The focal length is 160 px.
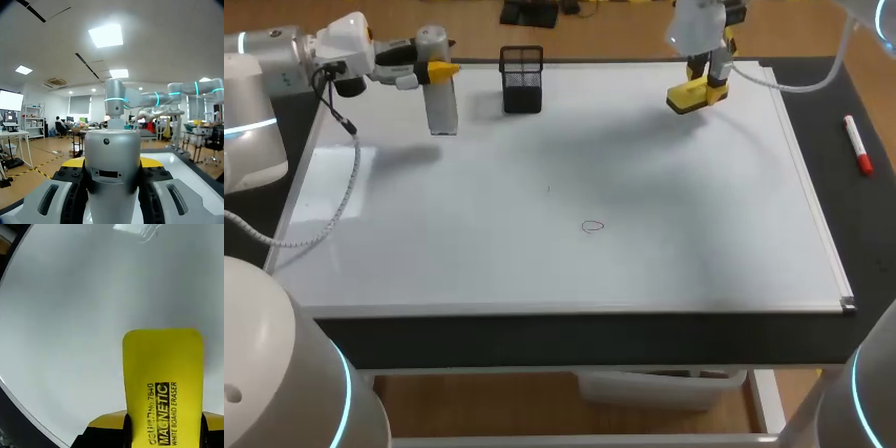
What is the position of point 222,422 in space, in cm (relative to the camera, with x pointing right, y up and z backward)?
(5.8, -4.9, -6.6)

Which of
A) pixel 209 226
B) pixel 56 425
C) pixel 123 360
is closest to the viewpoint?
pixel 123 360

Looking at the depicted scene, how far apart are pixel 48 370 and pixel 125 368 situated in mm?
171

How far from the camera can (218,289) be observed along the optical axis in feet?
0.482

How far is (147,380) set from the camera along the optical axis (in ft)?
0.289

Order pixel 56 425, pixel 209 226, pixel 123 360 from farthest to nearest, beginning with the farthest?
1. pixel 56 425
2. pixel 209 226
3. pixel 123 360

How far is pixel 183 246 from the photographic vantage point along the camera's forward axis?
0.165 m

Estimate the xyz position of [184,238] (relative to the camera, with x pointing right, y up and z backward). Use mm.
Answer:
(80, 124, -164)

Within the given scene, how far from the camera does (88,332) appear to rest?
0.202 meters

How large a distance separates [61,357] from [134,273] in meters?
0.143

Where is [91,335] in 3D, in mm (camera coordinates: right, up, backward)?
(-25, 1, -200)

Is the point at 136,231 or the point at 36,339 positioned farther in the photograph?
the point at 36,339

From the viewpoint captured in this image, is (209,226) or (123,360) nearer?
(123,360)

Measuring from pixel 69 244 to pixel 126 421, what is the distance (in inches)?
10.04

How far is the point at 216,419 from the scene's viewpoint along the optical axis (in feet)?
0.233

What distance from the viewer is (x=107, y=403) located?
0.620 ft

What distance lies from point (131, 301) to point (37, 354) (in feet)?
0.539

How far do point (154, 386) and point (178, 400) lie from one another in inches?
0.63

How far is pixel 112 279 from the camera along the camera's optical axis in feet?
0.640

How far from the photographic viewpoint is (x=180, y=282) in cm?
16.3

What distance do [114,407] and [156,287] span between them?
148 mm

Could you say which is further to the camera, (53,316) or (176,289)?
(53,316)

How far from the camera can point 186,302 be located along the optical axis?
0.525ft
